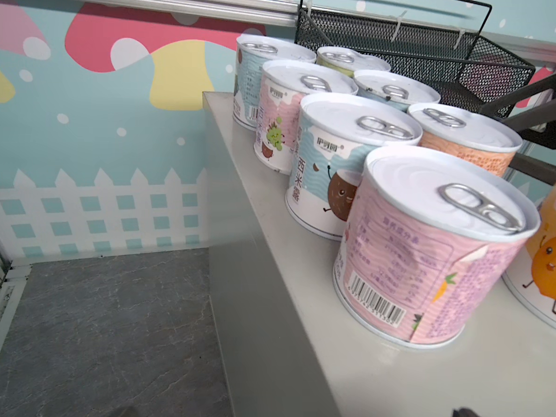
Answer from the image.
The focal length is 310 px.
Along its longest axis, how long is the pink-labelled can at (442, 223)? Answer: My estimate is 9.4 centimetres.
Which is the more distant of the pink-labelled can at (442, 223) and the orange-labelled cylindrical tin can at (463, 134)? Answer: the orange-labelled cylindrical tin can
